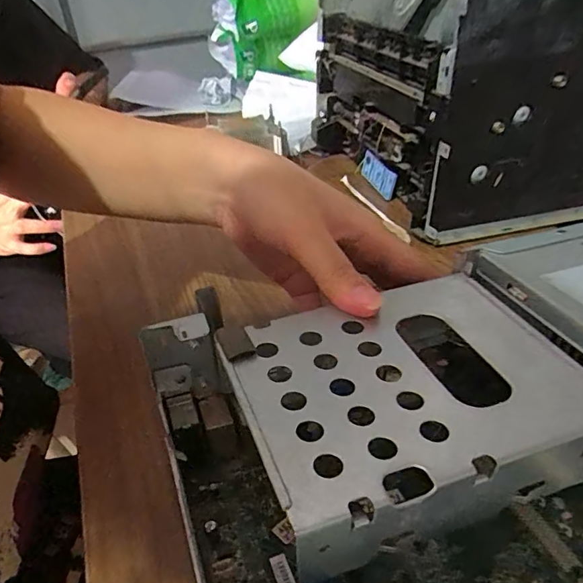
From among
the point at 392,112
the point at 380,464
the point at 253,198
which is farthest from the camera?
the point at 392,112

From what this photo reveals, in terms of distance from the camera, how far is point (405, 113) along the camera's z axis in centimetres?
44.6

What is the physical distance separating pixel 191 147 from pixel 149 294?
157 millimetres

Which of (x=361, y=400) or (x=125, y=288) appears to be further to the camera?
(x=125, y=288)

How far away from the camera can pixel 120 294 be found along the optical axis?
15.82 inches

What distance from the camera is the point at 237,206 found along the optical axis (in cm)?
25.2

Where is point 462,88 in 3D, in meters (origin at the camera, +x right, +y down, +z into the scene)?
(0.120, -0.138, 0.378)

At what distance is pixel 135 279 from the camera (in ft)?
1.372

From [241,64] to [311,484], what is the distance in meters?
0.792

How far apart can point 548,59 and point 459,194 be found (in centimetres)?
11.0

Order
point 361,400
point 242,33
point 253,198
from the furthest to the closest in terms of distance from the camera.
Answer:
point 242,33
point 253,198
point 361,400

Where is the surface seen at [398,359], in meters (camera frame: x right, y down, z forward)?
(0.043, 0.029, 0.195)

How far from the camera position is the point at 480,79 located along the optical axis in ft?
1.230

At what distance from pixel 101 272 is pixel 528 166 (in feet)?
1.225

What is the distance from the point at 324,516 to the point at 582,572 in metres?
0.130

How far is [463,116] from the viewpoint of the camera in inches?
15.37

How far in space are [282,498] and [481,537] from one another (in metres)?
0.113

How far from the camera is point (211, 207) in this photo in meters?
0.273

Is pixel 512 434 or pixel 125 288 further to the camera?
pixel 125 288

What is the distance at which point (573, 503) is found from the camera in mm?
212

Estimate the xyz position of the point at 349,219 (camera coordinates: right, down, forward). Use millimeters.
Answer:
(28, -33, 252)

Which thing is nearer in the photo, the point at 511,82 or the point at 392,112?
the point at 511,82

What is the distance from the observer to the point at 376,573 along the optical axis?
185mm
